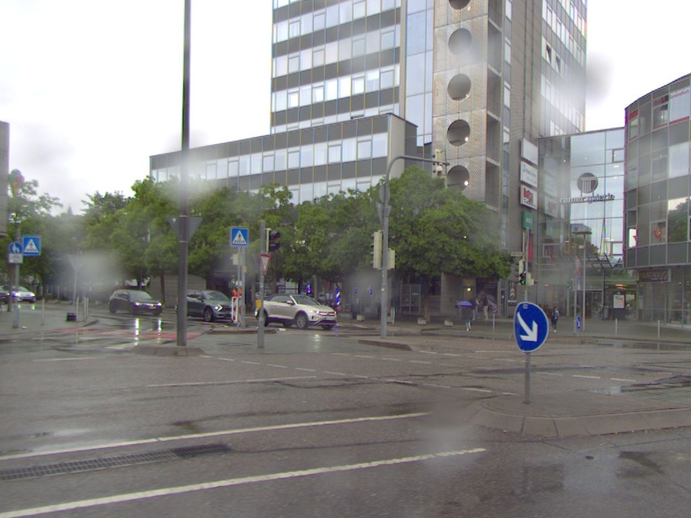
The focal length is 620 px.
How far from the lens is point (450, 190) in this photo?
142ft

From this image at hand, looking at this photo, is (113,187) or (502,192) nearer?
(502,192)

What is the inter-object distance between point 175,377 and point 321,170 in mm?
48248

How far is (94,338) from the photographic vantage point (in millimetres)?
15353

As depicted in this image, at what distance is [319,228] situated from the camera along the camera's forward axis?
4723 cm

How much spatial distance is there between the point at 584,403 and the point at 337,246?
35817 millimetres

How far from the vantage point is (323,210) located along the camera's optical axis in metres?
48.1

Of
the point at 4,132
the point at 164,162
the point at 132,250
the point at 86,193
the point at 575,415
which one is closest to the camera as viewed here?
the point at 575,415

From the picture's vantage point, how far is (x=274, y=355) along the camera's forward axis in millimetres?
13272

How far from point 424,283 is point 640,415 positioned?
38.6m

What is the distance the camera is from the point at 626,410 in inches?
284

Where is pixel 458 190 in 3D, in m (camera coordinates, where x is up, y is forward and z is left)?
(4.71, 44.64, -8.13)

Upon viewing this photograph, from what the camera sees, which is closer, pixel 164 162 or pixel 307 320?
pixel 307 320

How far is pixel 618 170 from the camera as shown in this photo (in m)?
54.0

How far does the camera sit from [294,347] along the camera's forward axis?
49.4 ft

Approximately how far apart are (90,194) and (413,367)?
2903 inches

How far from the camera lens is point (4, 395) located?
25.5 ft

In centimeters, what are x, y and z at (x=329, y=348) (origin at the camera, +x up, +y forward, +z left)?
(-212, 1509, 41)

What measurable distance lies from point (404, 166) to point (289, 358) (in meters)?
34.1

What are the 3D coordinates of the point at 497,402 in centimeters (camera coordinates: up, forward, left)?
(-168, 745, -185)

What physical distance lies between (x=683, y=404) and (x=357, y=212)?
39234 mm

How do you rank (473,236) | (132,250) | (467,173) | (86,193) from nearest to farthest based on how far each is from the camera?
(473,236), (467,173), (132,250), (86,193)

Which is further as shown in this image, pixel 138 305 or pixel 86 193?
pixel 86 193
